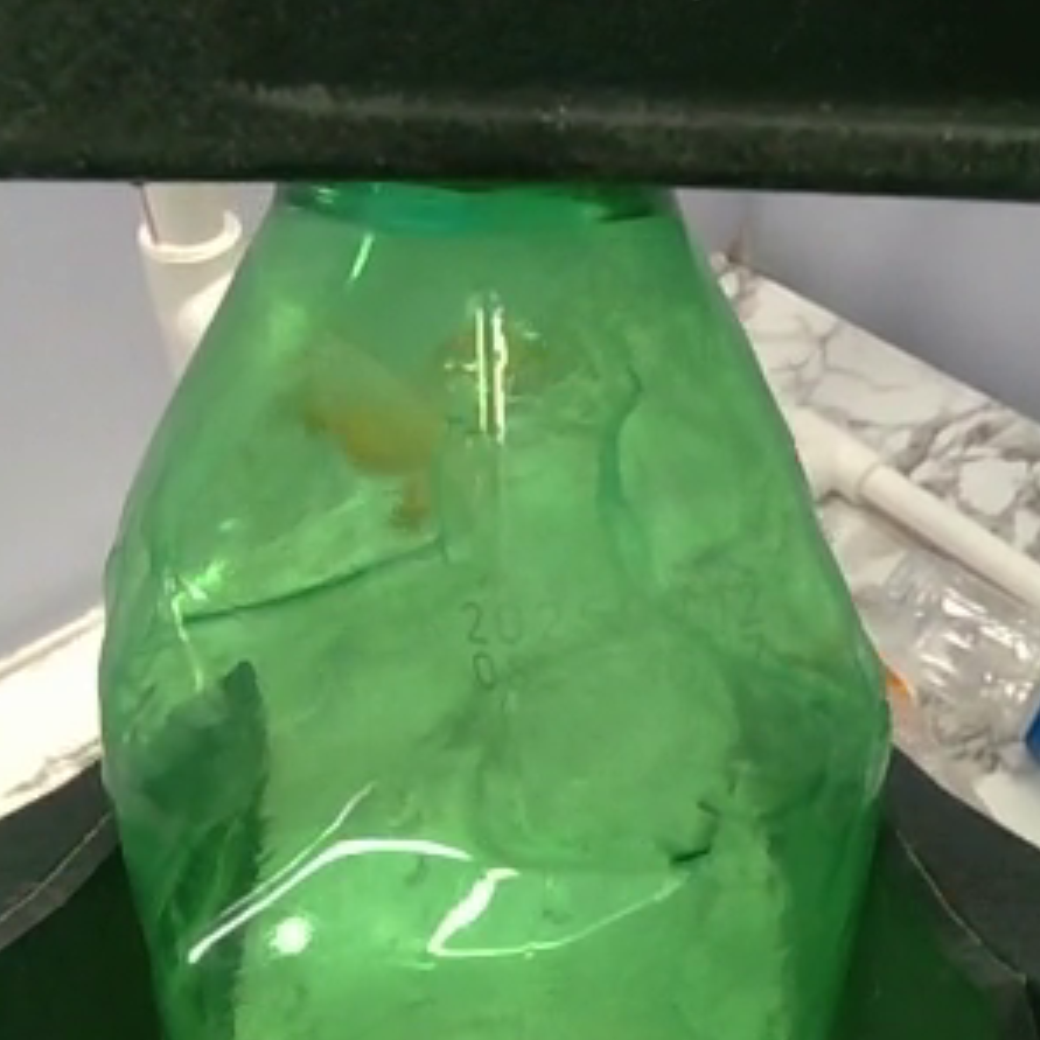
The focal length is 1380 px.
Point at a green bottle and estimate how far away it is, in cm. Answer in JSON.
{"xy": [495, 730], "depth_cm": 8.3}
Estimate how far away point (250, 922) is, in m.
0.087
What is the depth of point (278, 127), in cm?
6.6
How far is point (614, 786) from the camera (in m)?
0.084
